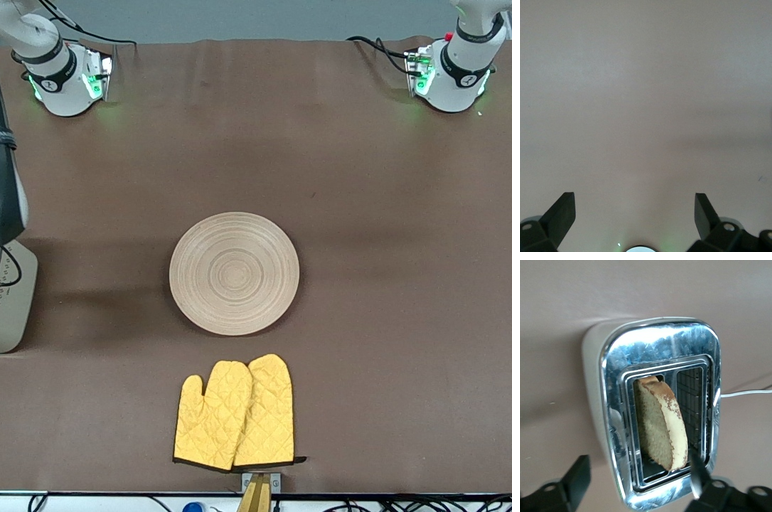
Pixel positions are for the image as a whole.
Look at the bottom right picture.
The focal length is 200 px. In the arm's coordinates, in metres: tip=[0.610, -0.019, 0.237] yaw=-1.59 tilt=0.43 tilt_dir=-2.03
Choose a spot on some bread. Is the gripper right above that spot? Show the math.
Bread: at (660, 423)
Going straight down, the gripper lands at: (620, 427)
Gap right in the image ~ 0.031 m
Gap up in the image ~ 0.014 m
Image right, in the arm's axes = (cos(yaw), sin(yaw)) = (cos(-1.59), sin(-1.59)) = (-0.019, -1.000)
Image up, in the arm's axes = (-sin(yaw), cos(yaw)) = (1.000, -0.019)
Move = gap right * image right + gap up * image up = 0.031 * (-0.019, -1.000) + 0.014 * (1.000, -0.019) = (0.013, -0.031) m
Target = tip + move = (0.610, -0.019) + (0.013, -0.031) = (0.623, -0.050) m
Length of the move = sqrt(0.013**2 + (-0.031)**2) = 0.034 m
Lined up (within 0.02 m)? 0.034 >= 0.02, so no
